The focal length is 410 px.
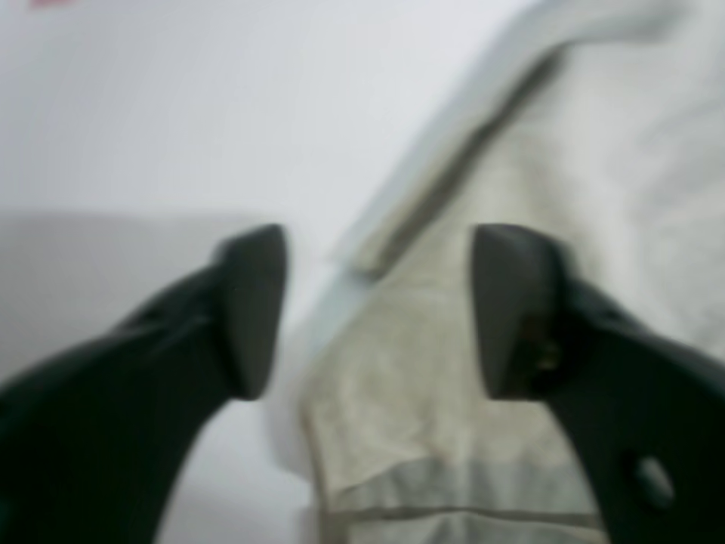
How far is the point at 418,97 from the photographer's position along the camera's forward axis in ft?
0.517

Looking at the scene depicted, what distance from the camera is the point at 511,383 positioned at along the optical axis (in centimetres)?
8.5

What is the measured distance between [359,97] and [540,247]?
0.349 feet

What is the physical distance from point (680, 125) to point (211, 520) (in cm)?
25.3

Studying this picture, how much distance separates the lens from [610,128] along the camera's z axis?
5.98 inches

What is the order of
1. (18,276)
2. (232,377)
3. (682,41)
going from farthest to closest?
1. (18,276)
2. (682,41)
3. (232,377)

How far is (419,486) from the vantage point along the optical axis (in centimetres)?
16.8

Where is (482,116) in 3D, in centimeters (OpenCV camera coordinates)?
(4.7, -6.0, 15.6)

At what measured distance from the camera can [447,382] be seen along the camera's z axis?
16.4cm

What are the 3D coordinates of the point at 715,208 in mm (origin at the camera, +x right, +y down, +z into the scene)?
(139, -25, 151)

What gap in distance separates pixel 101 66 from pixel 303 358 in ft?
0.471

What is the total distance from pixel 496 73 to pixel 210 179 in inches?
4.71

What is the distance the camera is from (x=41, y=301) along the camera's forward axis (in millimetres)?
183

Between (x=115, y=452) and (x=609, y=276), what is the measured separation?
0.165 metres

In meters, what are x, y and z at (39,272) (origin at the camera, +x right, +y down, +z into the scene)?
(-0.136, 0.000, 0.182)

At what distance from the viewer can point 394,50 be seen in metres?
0.158

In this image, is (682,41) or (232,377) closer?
(232,377)

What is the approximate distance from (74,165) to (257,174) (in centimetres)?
7.8

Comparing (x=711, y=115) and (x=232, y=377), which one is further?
(x=711, y=115)

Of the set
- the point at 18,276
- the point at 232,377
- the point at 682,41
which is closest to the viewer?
the point at 232,377

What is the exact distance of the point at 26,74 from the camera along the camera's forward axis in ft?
0.580

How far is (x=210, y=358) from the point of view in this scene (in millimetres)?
84
